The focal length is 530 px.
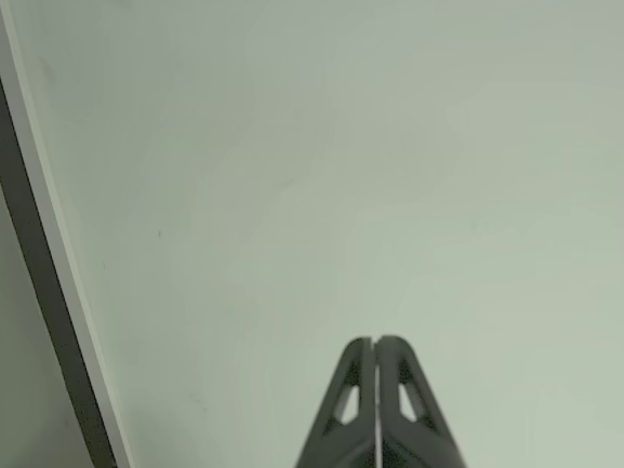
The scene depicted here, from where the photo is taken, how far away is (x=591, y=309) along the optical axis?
690 mm

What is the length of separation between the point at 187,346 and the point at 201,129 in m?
0.322

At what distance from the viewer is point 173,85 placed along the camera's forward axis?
662mm

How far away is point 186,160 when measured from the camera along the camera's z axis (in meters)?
0.693

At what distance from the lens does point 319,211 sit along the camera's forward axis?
69.3 centimetres

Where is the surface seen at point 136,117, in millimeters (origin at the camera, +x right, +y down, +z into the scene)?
(-208, -138, 682)

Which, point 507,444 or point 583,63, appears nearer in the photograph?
point 583,63

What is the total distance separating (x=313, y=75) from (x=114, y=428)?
64.3cm

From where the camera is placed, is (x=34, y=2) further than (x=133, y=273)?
No

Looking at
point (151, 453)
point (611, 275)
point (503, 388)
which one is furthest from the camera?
point (151, 453)

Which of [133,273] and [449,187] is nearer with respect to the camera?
[449,187]

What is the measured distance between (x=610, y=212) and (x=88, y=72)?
65.6cm

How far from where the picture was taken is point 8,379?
2.393ft

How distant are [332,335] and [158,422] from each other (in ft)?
1.128

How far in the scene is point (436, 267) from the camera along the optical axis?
69.9 centimetres

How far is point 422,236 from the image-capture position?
0.687m

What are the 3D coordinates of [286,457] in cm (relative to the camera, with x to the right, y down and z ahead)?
(-4.4, 37.5, 85.1)

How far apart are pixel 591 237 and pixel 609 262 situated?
1.82 inches

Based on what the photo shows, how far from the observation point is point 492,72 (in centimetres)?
60.7

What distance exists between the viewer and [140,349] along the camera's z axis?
2.663 ft

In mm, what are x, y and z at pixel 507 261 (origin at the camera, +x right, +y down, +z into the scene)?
(261, 35, 683)

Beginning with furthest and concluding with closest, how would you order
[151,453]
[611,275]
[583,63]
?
[151,453] → [611,275] → [583,63]

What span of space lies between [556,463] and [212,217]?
0.664 m
